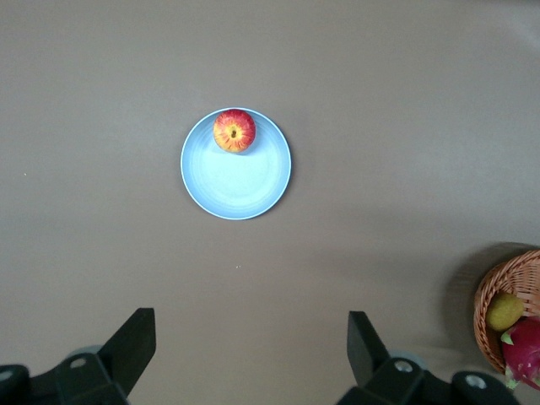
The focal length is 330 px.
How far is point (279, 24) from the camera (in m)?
0.576
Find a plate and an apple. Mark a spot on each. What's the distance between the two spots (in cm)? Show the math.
Plate: pixel (234, 186), depth: about 60.3 cm
Apple: pixel (233, 124), depth: about 54.1 cm
Offset across the image: about 9.8 cm
Depth offset = 60.3 - 54.1 = 6.2 cm
Total distance = sqrt(offset across the image^2 + depth offset^2) = sqrt(9.8^2 + 6.2^2) = 11.6 cm
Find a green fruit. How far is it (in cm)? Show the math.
Position in the image: (504, 310)
Opposite edges: (488, 325), (516, 297)
Size in the image = sqrt((516 - 488)^2 + (325 - 297)^2) = 40 px
Real size: about 6.5 cm
Distance = focal length * real size / size in the image = 330 * 6.5 / 40 = 53.6 cm
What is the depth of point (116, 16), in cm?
59.1
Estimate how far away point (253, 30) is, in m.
0.579
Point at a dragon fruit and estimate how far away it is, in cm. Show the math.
Position in the image: (520, 339)
Opposite edges: (520, 320), (520, 381)
Size in the image = 381 - 320 = 61 px
Real size: about 9.5 cm
Distance = focal length * real size / size in the image = 330 * 9.5 / 61 = 51.4 cm
